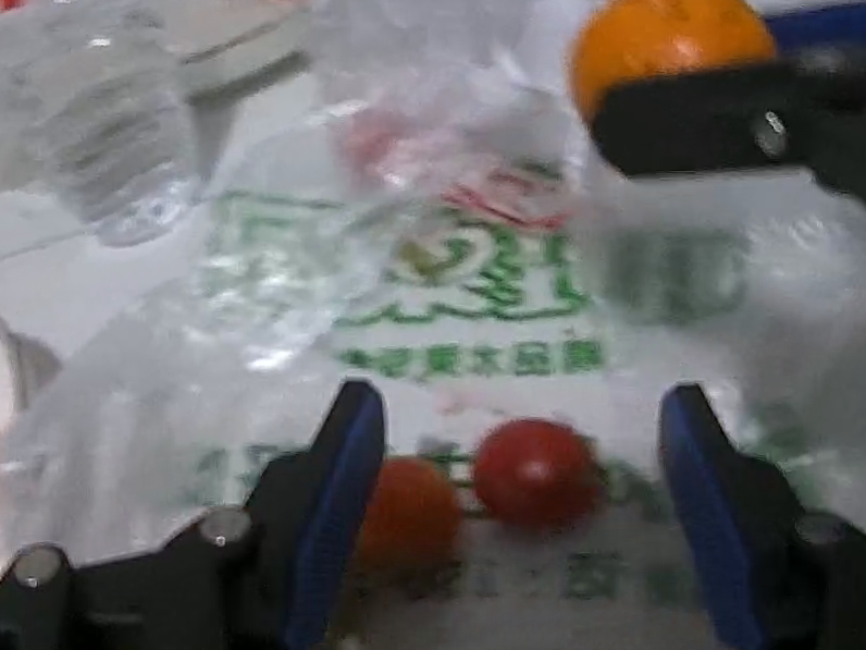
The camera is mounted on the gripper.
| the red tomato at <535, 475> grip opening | 2.7 centimeters |
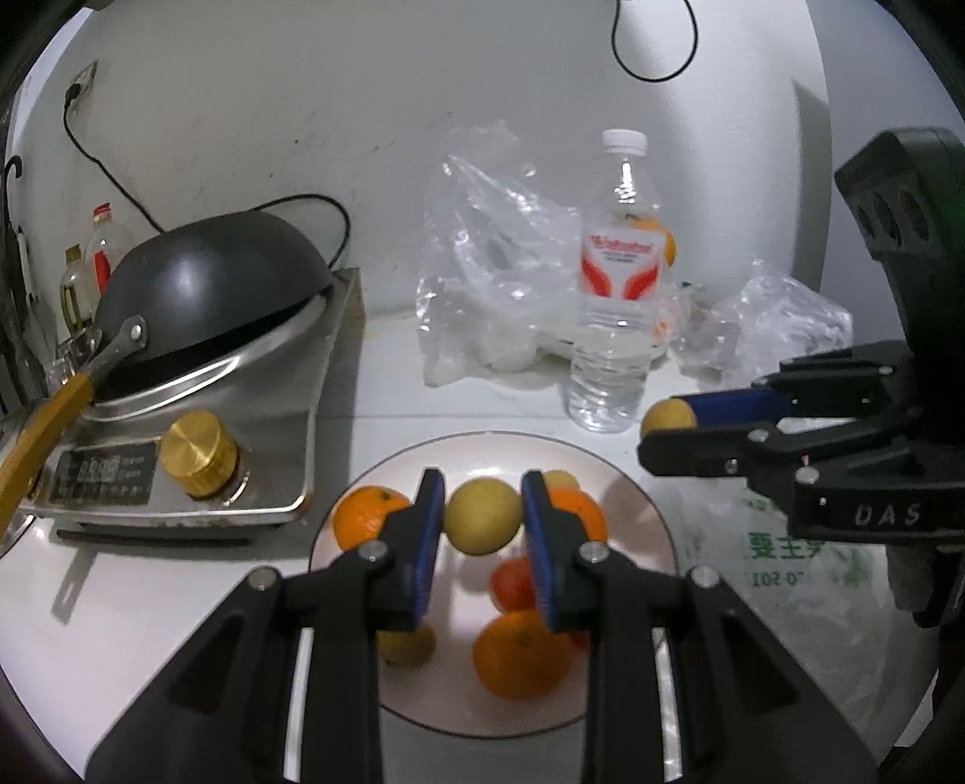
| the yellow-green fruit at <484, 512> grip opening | 2.3 centimeters |
